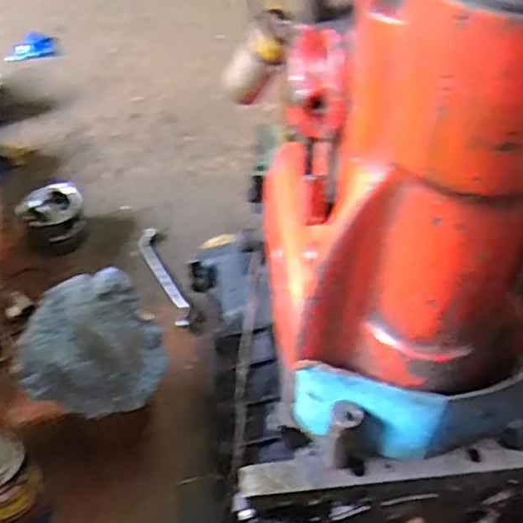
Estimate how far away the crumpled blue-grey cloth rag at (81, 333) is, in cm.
71.4
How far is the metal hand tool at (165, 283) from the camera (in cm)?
102.4
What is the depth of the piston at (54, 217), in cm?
106.4
